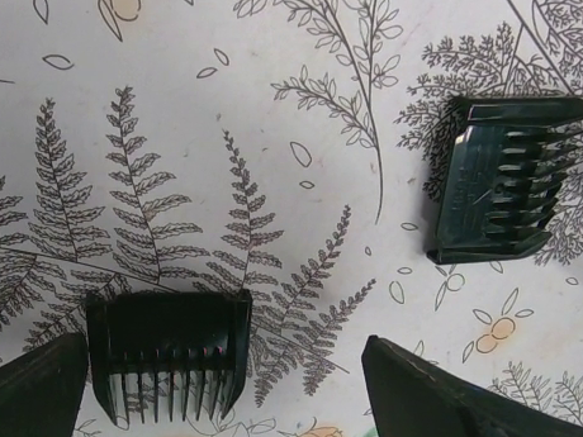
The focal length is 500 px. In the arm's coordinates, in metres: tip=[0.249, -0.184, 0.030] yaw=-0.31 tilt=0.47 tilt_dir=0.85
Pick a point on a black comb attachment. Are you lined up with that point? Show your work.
Black comb attachment: at (167, 350)
Going straight down, the gripper lands at: (221, 338)
Error right in the picture ≈ -0.016 m
Error up in the picture ≈ -0.001 m
Picture right, in the arm's axes = (cos(yaw), sin(yaw)) = (cos(-0.31), sin(-0.31)) = (0.952, -0.305)
Picture up, in the arm's axes = (-sin(yaw), cos(yaw)) = (0.305, 0.952)
Move = error right × picture right + error up × picture up = -0.016 × (0.952, -0.305) + (-0.001) × (0.305, 0.952) = (-0.016, 0.004) m
New position = tip + move = (0.249, -0.184) + (-0.016, 0.004) = (0.233, -0.180) m
Distance to move = √((-0.016)² + 0.004²) = 0.016 m
Lined up (within 0.02 m)? 0.016 < 0.02, so yes
